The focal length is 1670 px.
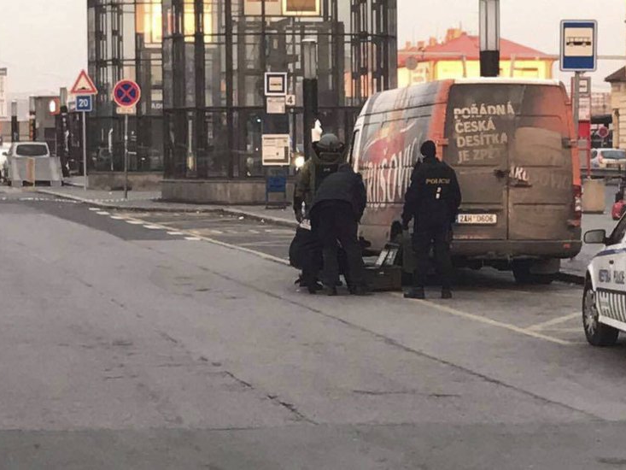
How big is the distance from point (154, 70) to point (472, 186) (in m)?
40.2

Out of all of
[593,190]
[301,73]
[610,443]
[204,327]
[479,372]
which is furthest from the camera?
[301,73]

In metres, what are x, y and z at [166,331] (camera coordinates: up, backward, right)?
(-0.86, -15.08, -1.32)

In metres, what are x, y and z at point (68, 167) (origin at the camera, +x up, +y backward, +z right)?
(3.13, -77.30, -11.24)

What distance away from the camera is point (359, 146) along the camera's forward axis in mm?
21945

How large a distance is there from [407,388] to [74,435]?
9.19 ft

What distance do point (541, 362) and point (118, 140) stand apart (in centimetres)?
4638

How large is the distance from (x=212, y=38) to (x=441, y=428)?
34743mm

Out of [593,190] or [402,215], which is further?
[593,190]

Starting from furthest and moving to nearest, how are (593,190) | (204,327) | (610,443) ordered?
(593,190) → (204,327) → (610,443)

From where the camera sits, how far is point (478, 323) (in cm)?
1603

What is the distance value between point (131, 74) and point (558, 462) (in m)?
51.6

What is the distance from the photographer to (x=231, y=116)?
1681 inches

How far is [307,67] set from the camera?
40.8 m

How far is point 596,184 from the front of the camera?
28.5 m

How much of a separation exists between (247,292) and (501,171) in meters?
3.24

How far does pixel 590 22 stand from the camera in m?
23.6

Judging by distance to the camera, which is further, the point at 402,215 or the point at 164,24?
the point at 164,24

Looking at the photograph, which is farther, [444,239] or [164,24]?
[164,24]

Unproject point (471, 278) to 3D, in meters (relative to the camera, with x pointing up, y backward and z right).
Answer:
(-0.57, -22.13, 2.11)

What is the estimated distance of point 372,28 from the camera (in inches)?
1748

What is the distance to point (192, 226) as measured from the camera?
34.5m

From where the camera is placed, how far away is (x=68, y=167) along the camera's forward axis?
77.2 meters
